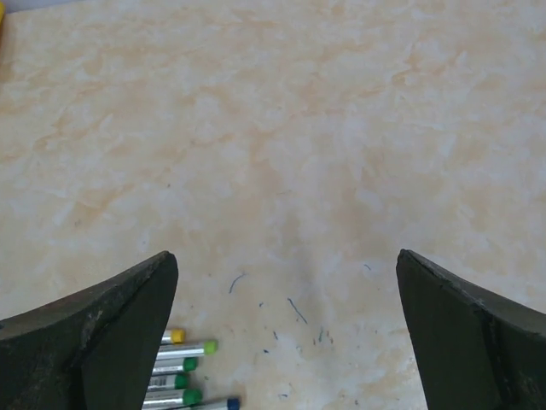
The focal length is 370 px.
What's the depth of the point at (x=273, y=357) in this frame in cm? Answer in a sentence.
The estimated depth of the point at (x=273, y=357) from the camera is 28.2 cm.
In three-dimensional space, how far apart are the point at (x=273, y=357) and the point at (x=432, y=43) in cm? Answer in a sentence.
From the point at (x=273, y=357) to the point at (x=432, y=43) it is 32.6 cm.
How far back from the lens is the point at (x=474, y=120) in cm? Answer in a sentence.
In this image, the depth of the point at (x=474, y=120) is roughly 32.2 cm.
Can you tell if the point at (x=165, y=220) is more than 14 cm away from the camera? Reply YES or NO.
YES
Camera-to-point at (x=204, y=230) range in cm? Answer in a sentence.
In this image, the depth of the point at (x=204, y=230) is roughly 32.1 cm.
